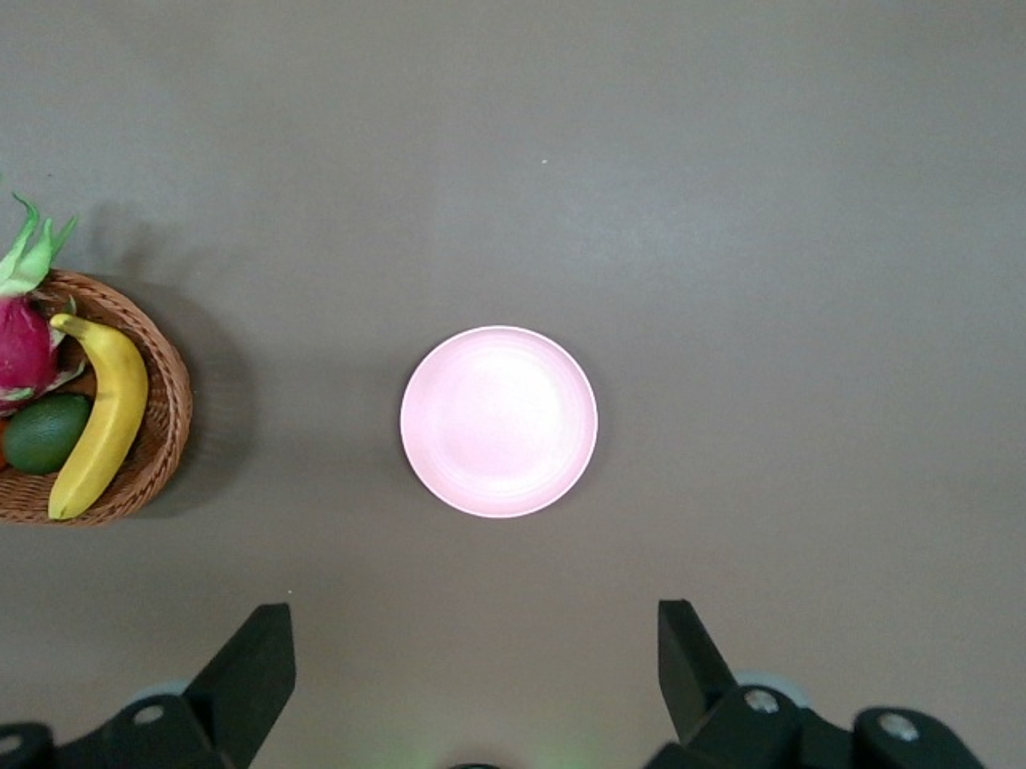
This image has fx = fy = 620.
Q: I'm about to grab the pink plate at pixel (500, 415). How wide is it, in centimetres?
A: 19.7 centimetres
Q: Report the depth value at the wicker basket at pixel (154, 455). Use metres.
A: 0.620 metres
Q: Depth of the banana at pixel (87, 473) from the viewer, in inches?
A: 22.6 inches
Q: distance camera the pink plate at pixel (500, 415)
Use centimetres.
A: 63.7 centimetres
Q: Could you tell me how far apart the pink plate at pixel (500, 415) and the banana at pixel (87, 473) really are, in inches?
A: 15.5 inches
